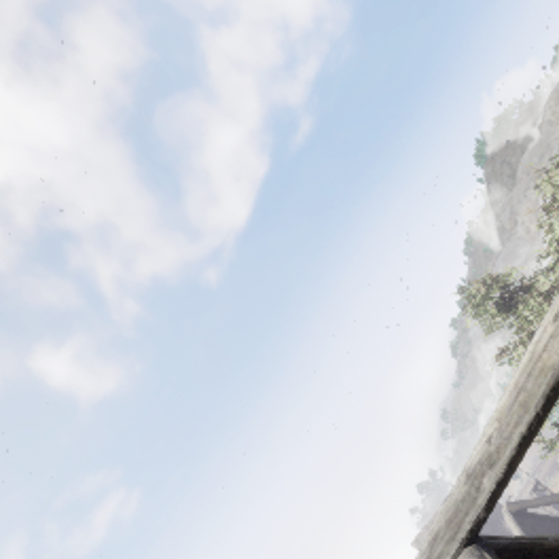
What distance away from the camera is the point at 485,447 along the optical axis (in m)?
5.84

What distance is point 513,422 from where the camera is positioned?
224 inches

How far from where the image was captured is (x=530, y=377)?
5.63 m

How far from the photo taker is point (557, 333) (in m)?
5.51
